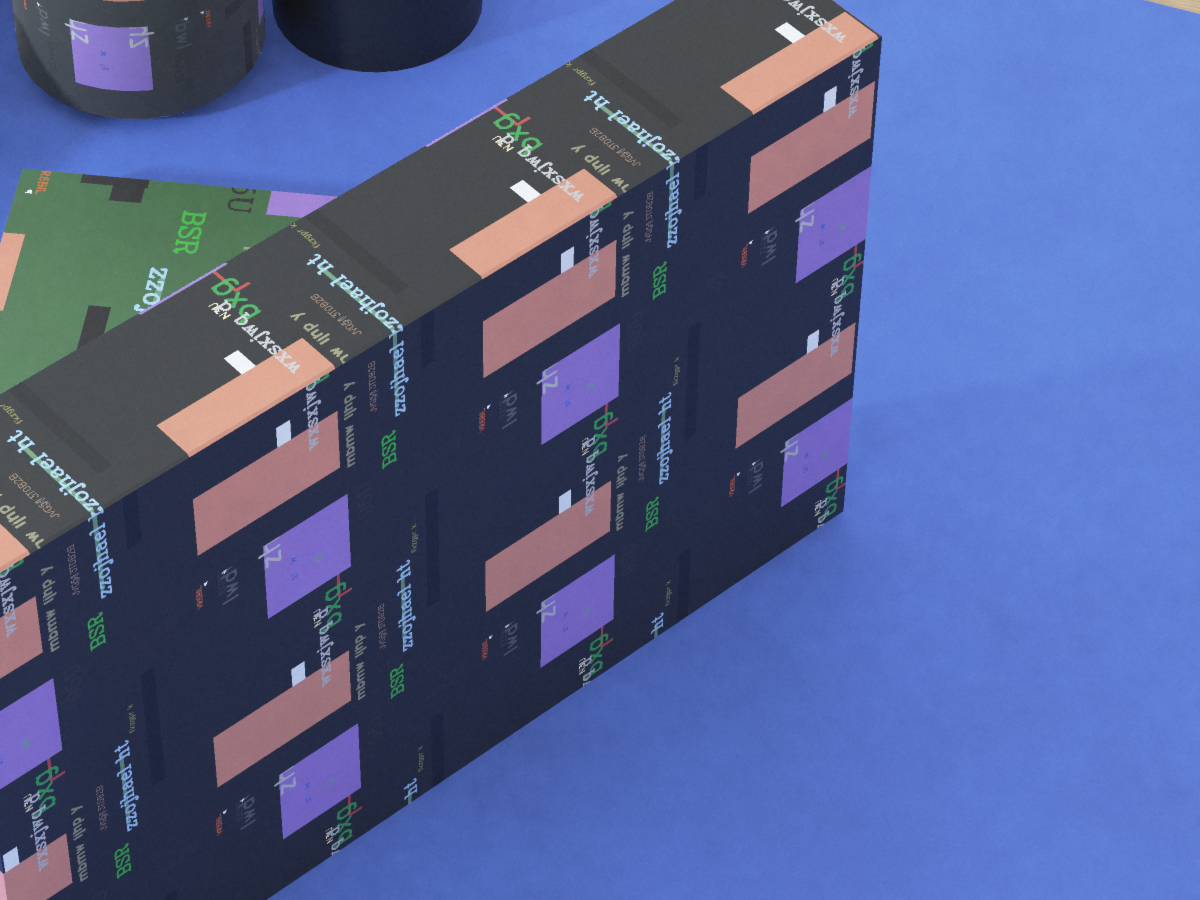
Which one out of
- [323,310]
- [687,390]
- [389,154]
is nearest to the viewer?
[323,310]

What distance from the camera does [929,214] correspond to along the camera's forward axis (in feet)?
4.859

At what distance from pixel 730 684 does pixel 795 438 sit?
7.9cm

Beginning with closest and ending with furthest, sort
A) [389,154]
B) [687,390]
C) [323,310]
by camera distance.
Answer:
[323,310] < [687,390] < [389,154]

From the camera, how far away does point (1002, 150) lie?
150.3 centimetres

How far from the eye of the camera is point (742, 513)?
1.342 m

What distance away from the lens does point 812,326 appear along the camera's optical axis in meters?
1.305

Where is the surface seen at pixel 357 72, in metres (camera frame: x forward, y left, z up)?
(1.526, 0.086, 0.134)

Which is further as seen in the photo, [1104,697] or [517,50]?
[517,50]

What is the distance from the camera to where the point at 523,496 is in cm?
124.7

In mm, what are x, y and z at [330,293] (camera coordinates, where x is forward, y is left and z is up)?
(1162, 73, 42)

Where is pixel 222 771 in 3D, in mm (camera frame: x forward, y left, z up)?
(1221, 107, -91)

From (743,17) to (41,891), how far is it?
1.047ft

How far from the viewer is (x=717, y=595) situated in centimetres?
136.2

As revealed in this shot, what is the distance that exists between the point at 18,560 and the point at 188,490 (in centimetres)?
5.5

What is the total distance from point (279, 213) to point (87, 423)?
0.330 m

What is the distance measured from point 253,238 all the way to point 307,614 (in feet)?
0.874

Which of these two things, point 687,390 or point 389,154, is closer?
point 687,390

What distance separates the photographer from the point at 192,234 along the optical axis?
4.731ft

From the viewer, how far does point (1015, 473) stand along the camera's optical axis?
1400 mm

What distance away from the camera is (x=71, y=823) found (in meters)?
1.183

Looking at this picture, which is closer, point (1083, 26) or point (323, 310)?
point (323, 310)

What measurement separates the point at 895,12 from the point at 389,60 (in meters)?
0.185
